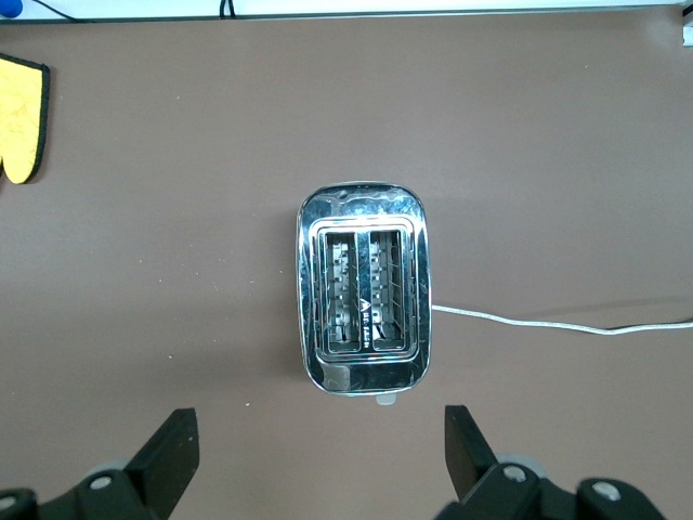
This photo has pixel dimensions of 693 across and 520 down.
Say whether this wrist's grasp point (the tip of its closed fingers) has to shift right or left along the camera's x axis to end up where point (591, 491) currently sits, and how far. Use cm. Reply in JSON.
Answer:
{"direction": "right", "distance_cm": 6.7}

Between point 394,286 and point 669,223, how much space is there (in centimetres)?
50.0

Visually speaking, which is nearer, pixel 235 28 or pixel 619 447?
pixel 235 28

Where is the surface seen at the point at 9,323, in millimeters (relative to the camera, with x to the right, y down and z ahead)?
(-527, 96, 643)

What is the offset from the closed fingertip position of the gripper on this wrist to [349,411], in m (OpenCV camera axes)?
(0.011, 0.178, 0.503)

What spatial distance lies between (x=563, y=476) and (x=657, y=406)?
0.19 metres

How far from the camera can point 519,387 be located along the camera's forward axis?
0.67 meters

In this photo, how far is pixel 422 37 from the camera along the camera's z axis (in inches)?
25.53

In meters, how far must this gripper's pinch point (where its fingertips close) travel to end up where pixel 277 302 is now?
0.50

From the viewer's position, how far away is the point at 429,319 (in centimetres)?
49.1

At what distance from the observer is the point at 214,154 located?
0.64m

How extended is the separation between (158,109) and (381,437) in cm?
62.0

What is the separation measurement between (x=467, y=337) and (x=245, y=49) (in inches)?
22.39

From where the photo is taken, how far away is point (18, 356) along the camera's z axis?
64.6cm

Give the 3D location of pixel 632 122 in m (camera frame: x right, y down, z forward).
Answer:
(0.453, -0.222, 0.662)

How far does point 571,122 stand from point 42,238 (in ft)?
2.77

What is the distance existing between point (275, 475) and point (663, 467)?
0.64 meters

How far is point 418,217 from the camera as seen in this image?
48.0 cm

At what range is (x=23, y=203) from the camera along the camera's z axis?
63.8cm

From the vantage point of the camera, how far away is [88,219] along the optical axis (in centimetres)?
64.1

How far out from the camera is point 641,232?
669mm

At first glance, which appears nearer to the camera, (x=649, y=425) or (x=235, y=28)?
(x=235, y=28)

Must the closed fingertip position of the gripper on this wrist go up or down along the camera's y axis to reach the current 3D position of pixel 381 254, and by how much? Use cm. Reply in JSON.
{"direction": "up", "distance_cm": 6.9}

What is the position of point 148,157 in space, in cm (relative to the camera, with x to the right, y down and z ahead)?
(-30.8, -16.0, 64.1)
